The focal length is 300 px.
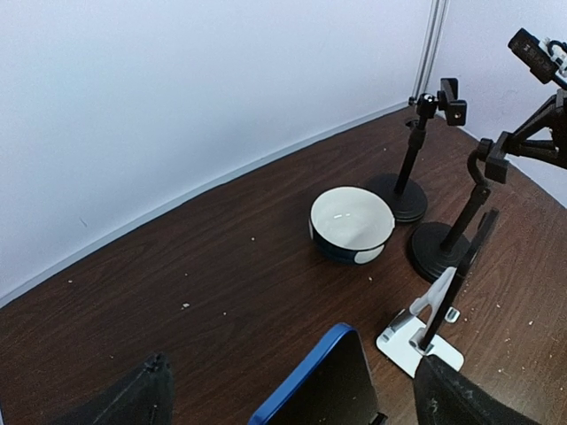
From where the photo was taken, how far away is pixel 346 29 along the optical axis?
0.494 meters

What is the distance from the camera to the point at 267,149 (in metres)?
0.577

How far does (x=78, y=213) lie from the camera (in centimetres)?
40.0

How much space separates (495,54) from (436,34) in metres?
0.168

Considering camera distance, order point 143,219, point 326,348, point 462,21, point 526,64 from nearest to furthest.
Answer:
point 326,348 < point 526,64 < point 143,219 < point 462,21

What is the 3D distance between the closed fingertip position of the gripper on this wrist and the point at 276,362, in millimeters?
258

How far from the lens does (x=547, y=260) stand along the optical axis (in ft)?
1.326

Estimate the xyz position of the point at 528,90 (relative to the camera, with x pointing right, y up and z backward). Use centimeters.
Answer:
(56.2, 31.1, -50.4)

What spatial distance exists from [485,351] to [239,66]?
0.556m

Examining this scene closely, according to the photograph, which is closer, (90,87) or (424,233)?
(90,87)

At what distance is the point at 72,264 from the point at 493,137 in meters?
0.984

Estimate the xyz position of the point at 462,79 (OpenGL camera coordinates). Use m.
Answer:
(0.457, 0.382, -0.645)

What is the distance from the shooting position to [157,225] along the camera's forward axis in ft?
1.497

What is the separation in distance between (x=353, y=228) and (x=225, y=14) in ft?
1.223

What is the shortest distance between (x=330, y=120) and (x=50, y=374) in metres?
0.700

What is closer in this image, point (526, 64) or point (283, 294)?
point (526, 64)

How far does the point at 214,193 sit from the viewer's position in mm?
503

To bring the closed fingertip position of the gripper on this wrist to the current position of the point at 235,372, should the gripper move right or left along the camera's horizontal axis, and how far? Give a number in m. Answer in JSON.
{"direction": "left", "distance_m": 0.067}

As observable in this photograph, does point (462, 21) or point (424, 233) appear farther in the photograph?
point (462, 21)

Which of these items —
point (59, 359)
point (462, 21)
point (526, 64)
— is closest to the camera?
point (526, 64)

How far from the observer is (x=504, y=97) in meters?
0.570

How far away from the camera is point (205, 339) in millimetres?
340

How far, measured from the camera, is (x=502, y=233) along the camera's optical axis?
1.466ft

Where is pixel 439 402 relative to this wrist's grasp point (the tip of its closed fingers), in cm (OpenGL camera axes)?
(4.5, -0.2, 2.1)

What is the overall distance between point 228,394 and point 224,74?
447 millimetres

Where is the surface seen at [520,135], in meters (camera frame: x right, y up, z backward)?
(0.245, 0.092, -0.245)

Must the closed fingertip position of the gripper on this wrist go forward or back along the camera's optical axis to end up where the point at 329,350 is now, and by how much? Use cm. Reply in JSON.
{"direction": "forward", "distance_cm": 2.8}
